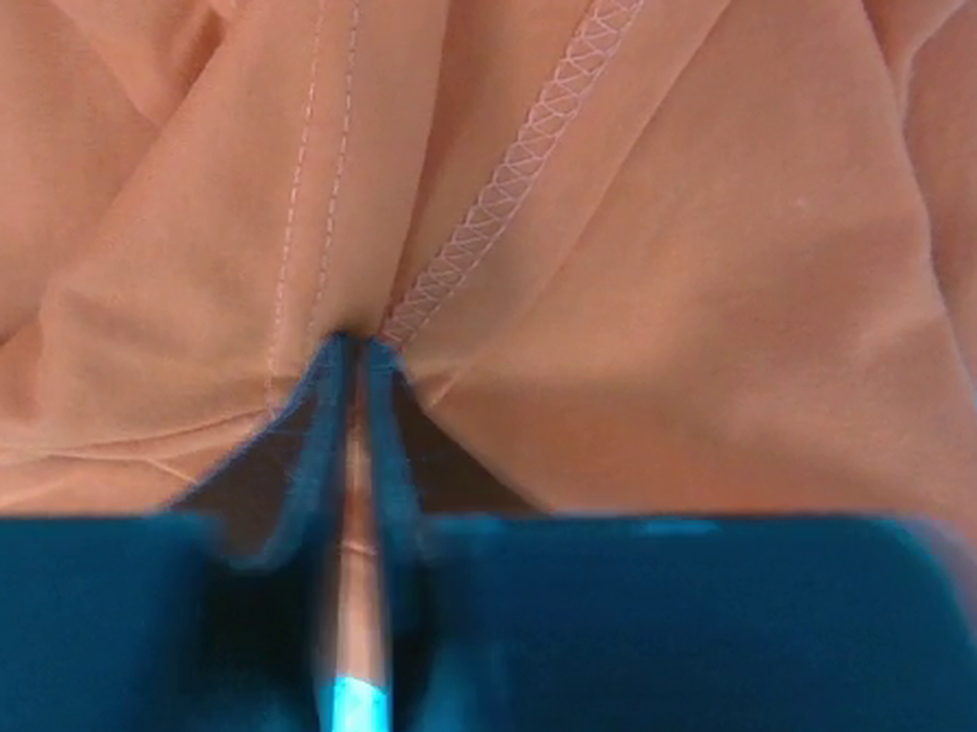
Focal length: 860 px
To line up with the orange cloth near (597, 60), the gripper must shift right.
